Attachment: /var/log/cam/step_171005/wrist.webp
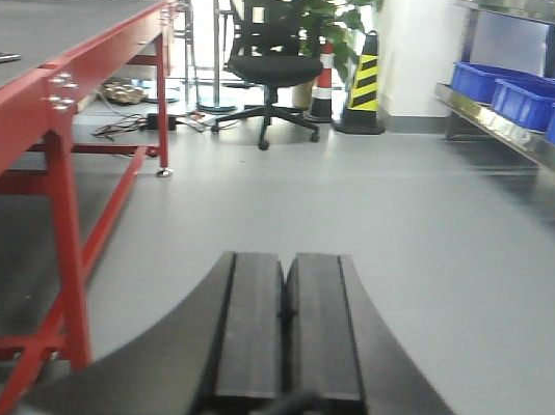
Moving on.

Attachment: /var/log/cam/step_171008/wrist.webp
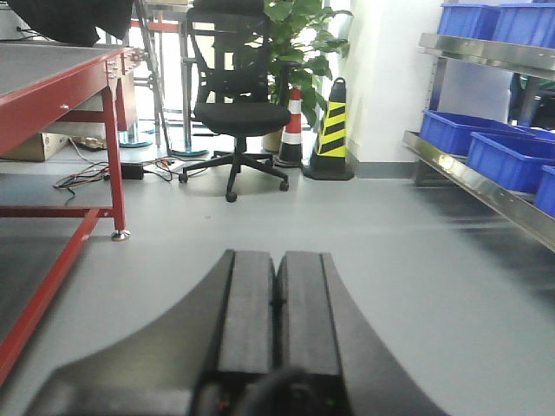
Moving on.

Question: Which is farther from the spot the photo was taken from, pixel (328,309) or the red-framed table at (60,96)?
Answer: the red-framed table at (60,96)

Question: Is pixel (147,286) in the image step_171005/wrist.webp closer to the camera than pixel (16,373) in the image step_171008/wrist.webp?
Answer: no

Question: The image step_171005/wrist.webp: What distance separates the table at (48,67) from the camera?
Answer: 3.2 feet

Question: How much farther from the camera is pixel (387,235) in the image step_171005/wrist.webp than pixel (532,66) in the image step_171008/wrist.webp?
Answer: 1.5 feet

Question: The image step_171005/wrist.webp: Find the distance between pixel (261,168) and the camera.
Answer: 8.5 feet

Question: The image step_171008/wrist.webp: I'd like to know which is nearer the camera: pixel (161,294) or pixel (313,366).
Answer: pixel (313,366)

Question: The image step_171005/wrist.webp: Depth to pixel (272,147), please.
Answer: 9.5 feet

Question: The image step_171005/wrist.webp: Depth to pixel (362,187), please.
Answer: 8.0 feet

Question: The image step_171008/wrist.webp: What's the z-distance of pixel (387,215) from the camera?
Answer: 7.5 feet

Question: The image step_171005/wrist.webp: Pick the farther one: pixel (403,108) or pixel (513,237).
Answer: pixel (403,108)

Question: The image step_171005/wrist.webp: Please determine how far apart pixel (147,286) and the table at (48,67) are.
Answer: 2.8 feet

